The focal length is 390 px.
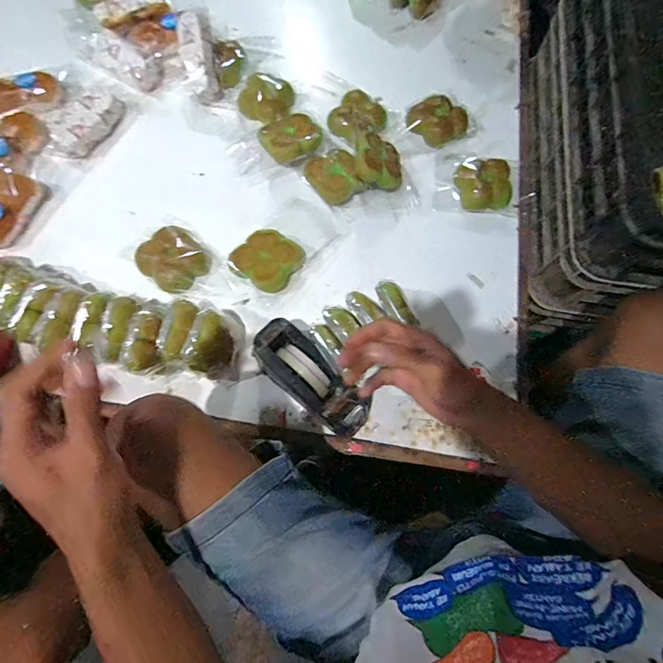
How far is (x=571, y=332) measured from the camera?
71.1 centimetres

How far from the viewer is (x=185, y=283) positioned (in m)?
0.67

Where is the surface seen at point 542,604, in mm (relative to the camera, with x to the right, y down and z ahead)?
(186, 241, 341)

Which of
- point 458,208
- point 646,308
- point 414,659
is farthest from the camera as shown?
point 458,208

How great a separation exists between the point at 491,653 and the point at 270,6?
1.22m

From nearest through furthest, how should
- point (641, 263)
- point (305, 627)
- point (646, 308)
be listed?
point (305, 627) → point (641, 263) → point (646, 308)

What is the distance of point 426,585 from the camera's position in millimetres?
375

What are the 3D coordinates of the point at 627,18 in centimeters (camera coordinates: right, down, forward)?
(39.5, -41.9, 51.6)

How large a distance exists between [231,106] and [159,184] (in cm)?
21.9

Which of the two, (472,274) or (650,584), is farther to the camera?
(472,274)

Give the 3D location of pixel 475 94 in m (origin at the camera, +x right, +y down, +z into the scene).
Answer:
(0.303, -0.501, 0.815)

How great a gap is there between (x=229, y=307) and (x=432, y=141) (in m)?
0.51

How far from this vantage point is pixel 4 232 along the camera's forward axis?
664mm

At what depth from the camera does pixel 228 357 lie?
2.011 feet

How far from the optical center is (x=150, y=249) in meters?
0.66

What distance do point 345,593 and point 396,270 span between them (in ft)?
1.64

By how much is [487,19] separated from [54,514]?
114.1cm

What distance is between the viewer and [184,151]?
2.432 ft

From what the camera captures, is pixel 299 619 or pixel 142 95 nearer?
pixel 299 619

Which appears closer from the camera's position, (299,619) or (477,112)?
(299,619)

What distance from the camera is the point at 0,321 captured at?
0.56 meters

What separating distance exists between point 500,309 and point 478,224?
161 millimetres

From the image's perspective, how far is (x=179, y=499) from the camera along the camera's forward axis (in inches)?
13.74
